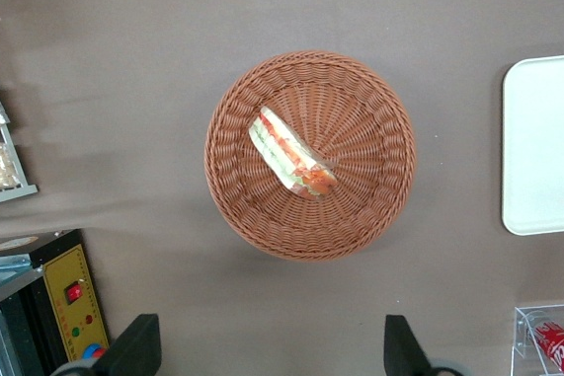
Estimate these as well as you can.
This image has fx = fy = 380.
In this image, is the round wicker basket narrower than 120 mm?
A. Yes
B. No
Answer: B
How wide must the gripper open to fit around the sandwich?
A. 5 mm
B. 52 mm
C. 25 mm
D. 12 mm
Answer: B
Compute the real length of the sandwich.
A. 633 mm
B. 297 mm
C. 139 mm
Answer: C
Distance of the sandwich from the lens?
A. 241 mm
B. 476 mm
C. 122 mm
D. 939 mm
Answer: B
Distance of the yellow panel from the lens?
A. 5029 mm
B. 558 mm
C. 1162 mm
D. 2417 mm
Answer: B
